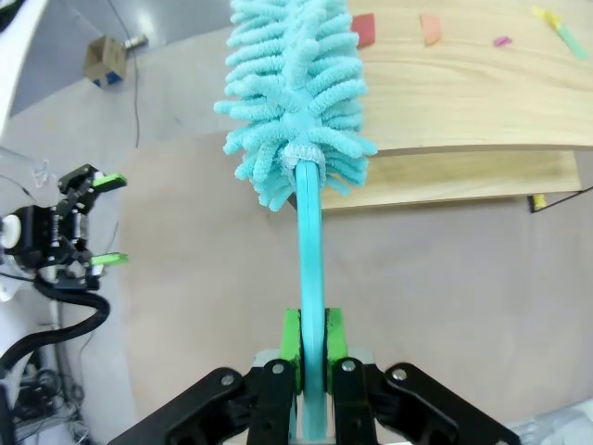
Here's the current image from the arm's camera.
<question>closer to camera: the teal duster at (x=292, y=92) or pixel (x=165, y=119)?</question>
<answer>The teal duster at (x=292, y=92).</answer>
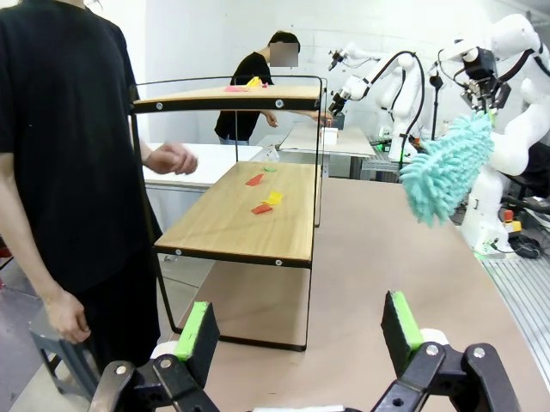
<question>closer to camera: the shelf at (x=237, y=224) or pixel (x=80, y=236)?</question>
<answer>The shelf at (x=237, y=224).</answer>
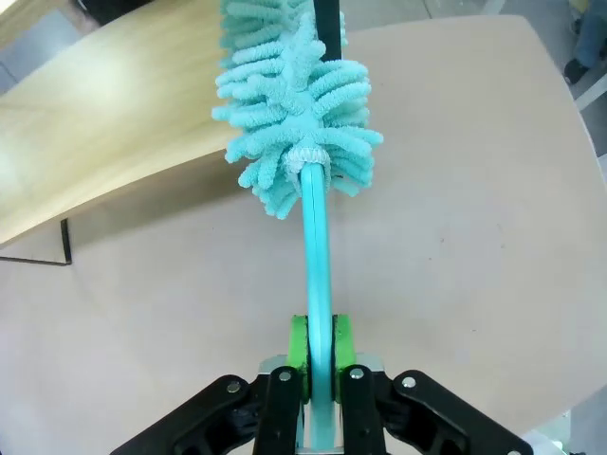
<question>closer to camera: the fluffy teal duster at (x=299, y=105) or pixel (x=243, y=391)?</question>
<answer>Pixel (x=243, y=391).</answer>
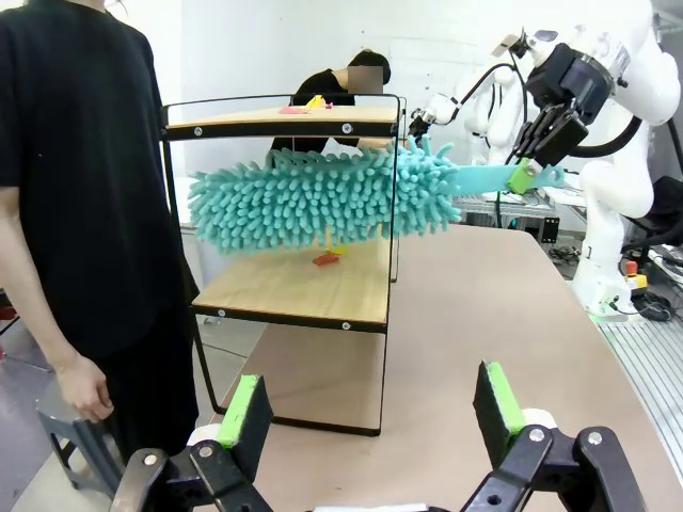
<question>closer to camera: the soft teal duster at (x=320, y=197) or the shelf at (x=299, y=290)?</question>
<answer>The soft teal duster.</answer>
